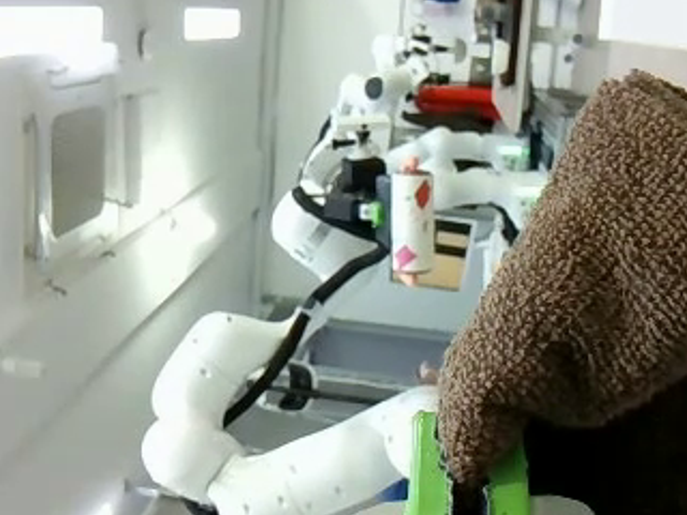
What depth would a depth sensor at the camera report for point [140, 166]? Roughly is fine.

3.8 meters

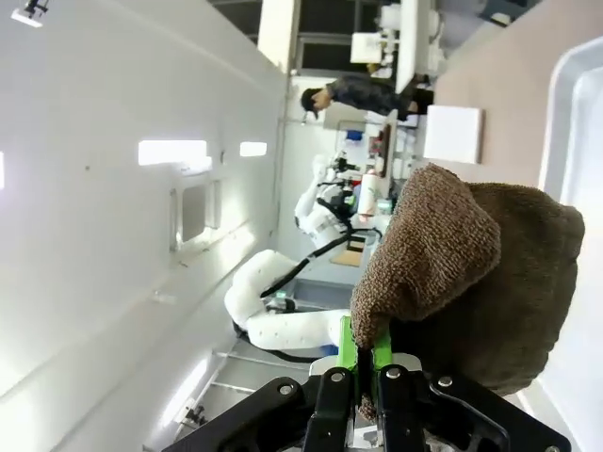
What depth would a depth sensor at the camera report for point [478, 216]? Roughly is fine.

0.1 meters

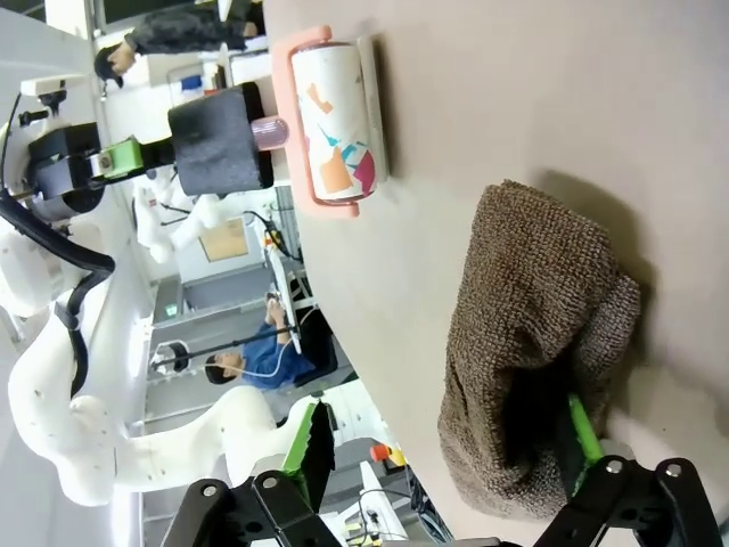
What depth would a depth sensor at the camera report for point [42, 474]? Roughly is fine.

1.8 meters

